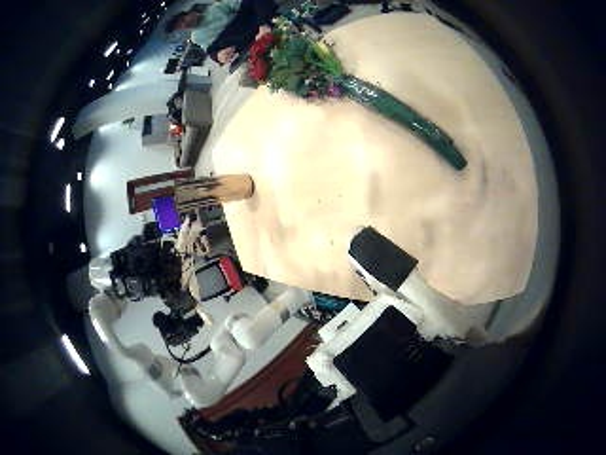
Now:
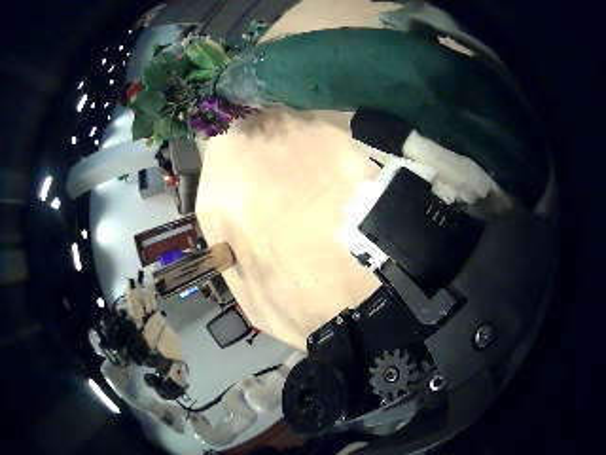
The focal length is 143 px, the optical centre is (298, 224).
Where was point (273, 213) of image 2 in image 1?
[317, 141]
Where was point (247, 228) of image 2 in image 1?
[283, 155]
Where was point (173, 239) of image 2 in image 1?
[165, 190]
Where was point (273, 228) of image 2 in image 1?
[312, 153]
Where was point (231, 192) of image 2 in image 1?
[276, 126]
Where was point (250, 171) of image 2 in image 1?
[304, 111]
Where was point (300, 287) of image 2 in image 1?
[321, 203]
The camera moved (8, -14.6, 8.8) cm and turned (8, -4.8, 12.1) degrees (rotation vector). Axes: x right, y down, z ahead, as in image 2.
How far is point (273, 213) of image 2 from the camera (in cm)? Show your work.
In image 1: (317, 141)
Lens distortion: too large to triangulate
Estimated depth ≈ 25.8 cm
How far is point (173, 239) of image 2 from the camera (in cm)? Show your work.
In image 1: (165, 190)
Lens distortion: too large to triangulate
Estimated depth ≈ 285.9 cm
